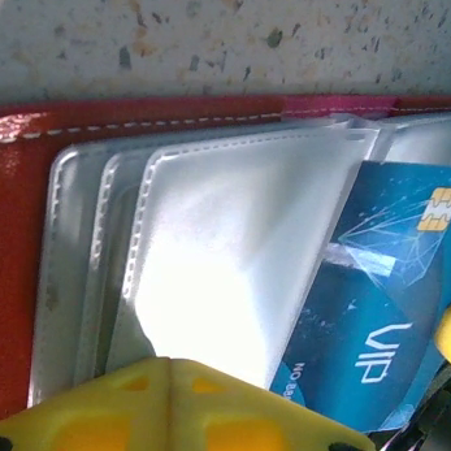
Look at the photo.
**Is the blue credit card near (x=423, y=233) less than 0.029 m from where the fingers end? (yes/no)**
No

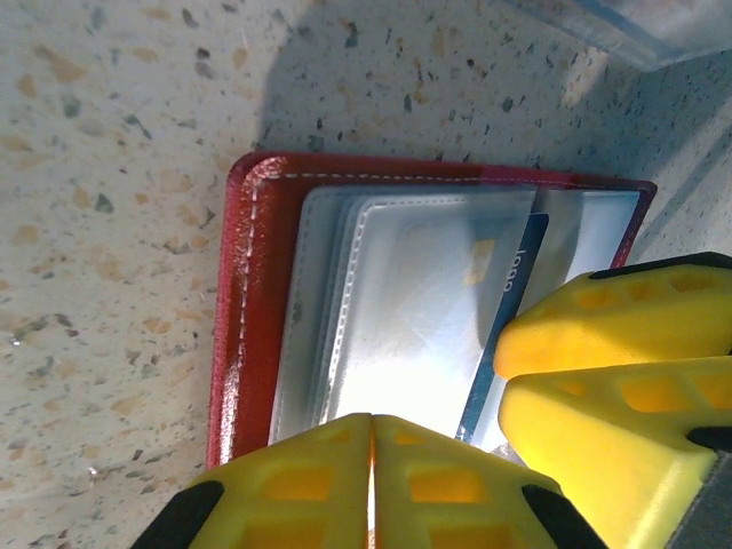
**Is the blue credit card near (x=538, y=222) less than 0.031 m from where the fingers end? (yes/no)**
No

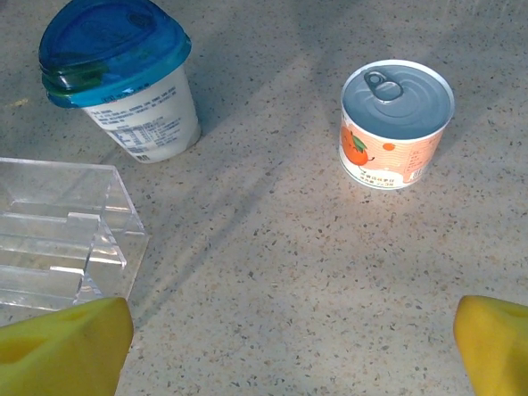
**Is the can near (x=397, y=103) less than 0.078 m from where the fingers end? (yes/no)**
No

